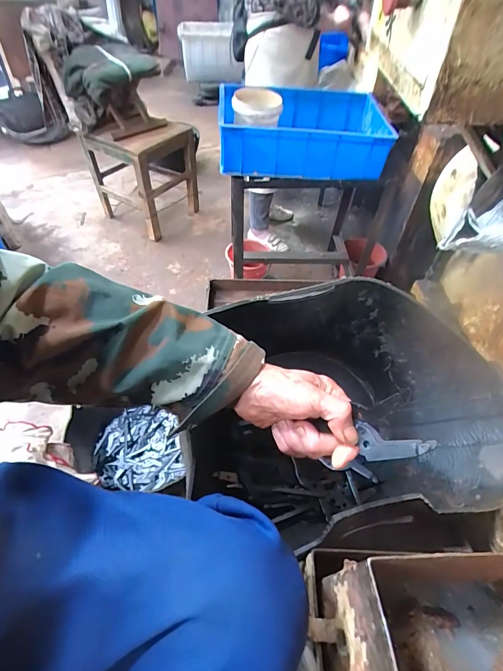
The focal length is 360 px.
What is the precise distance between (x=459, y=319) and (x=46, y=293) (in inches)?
24.41

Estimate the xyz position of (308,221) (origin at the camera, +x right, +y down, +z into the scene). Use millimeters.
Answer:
(356, -713, 2282)

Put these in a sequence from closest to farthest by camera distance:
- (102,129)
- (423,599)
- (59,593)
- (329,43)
1. (59,593)
2. (423,599)
3. (329,43)
4. (102,129)

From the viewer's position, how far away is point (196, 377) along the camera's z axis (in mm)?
335

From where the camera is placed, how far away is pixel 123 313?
0.325m

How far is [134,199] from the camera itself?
6.933 feet

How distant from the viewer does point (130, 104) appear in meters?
1.865

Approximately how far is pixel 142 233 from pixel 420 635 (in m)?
2.064

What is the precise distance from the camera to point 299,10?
1182mm

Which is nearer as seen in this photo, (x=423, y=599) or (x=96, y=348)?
(x=96, y=348)

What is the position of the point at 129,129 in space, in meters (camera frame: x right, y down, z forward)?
(-0.612, -1.029, 1.821)

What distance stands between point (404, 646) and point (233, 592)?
285 mm

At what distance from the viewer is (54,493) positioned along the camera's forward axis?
268 mm

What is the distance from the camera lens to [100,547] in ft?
0.748

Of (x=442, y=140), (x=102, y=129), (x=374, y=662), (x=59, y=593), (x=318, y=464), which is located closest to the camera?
(x=59, y=593)

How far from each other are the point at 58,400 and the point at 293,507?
348mm

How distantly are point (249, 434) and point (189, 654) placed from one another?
0.414 meters

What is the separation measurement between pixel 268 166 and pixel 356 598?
108.7 cm

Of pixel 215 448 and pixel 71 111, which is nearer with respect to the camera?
pixel 215 448

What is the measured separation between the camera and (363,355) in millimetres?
617

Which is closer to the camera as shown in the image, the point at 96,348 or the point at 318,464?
the point at 96,348

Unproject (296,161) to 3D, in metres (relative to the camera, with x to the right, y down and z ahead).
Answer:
(0.136, -0.525, 1.098)

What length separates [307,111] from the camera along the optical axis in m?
1.231
